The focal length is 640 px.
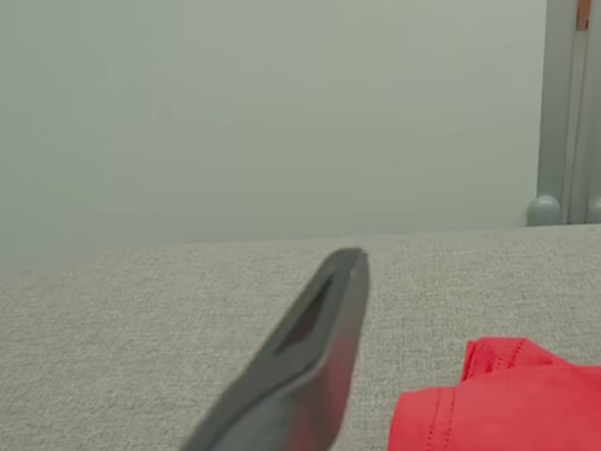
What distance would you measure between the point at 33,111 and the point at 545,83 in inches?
20.33

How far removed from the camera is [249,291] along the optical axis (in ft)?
1.171

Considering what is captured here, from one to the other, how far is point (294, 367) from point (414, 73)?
597mm

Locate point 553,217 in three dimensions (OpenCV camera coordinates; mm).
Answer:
(286, -10, 683)

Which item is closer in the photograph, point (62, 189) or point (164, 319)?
point (164, 319)

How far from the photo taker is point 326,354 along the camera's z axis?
8.4 cm

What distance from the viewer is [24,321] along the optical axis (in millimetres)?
369

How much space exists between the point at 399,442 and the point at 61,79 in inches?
23.75

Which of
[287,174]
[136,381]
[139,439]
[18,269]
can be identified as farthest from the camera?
[287,174]

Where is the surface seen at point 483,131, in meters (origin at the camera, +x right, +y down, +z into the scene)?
(0.194, -0.102, 0.657)

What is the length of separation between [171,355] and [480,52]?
0.452 metres

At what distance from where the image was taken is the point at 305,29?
637 mm

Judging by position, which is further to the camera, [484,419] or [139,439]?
[139,439]

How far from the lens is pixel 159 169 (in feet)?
2.391

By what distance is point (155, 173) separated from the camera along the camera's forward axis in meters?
0.733

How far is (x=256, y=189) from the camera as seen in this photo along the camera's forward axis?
726 mm

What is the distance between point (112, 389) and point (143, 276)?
104 millimetres

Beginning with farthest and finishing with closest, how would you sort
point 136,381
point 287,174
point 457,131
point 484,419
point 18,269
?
1. point 287,174
2. point 457,131
3. point 18,269
4. point 136,381
5. point 484,419

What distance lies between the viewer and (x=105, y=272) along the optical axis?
1.334ft

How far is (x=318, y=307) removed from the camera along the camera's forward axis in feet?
0.313

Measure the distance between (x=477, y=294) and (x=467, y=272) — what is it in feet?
0.093

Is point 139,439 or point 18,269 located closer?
point 139,439

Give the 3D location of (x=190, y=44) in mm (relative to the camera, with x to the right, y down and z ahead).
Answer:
(-100, -175, 662)
